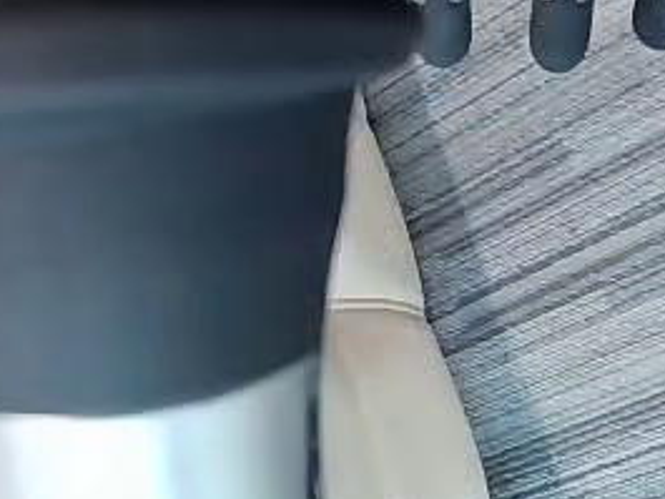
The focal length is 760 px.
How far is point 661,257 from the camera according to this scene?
0.571 m

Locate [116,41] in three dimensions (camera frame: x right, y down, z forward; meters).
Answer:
(-0.012, -0.012, 0.045)

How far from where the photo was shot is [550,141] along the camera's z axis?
2.078 feet

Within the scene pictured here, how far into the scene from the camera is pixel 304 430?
0.061 meters

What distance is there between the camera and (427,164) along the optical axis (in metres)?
0.710

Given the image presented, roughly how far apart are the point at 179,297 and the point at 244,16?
0.72 inches

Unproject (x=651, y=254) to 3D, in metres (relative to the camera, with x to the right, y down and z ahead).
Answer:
(0.255, 0.004, 0.575)

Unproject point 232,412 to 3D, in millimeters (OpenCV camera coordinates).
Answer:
(-7, 12, 55)

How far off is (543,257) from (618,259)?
0.215 feet

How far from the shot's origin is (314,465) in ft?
0.211

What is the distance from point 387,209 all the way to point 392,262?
6.5cm

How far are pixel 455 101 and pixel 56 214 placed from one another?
2.215 feet

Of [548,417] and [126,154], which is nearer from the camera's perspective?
[126,154]

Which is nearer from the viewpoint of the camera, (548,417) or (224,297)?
(224,297)

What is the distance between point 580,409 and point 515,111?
26.6cm

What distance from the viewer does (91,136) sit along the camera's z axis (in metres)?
0.047

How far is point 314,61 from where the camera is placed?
1.93 inches

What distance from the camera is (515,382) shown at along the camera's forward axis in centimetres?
64.0

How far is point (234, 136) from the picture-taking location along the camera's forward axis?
49 mm

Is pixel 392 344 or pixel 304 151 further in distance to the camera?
pixel 392 344

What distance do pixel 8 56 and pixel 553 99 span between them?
63.7 centimetres
